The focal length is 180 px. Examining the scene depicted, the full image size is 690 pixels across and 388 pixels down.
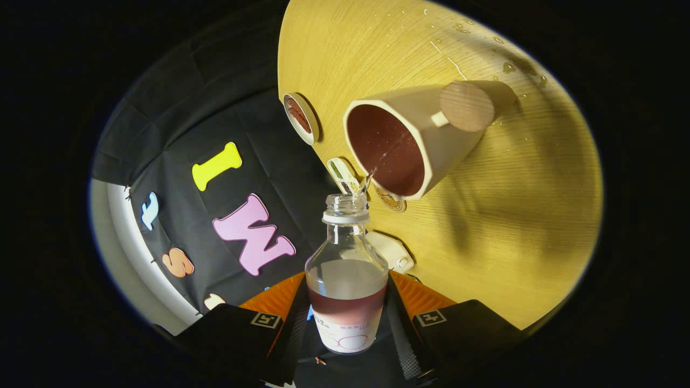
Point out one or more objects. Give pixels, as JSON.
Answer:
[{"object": "cup", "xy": [415, 145]}, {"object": "bench", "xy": [512, 215]}]

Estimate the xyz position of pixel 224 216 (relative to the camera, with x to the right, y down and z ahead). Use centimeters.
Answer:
(-55.5, 8.0, 63.5)

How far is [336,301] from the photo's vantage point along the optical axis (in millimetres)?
99

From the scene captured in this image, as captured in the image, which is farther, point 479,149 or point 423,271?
point 423,271

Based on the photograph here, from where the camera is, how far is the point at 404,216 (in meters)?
0.37

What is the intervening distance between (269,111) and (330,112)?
554 millimetres

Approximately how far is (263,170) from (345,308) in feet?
2.42

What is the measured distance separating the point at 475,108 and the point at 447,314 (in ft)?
0.36

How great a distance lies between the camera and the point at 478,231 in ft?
0.68

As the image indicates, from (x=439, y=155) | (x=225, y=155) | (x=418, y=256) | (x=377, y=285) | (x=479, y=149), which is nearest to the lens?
(x=439, y=155)

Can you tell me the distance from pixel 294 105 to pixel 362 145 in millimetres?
496

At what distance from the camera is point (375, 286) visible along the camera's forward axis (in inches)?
4.09

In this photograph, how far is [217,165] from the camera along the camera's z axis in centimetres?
63.8

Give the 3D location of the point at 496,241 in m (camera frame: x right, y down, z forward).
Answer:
(0.208, 0.066, 0.182)

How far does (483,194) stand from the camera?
0.17 meters

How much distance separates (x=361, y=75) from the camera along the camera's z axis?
0.22 m

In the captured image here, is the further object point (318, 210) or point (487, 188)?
point (318, 210)

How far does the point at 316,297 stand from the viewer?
0.347ft
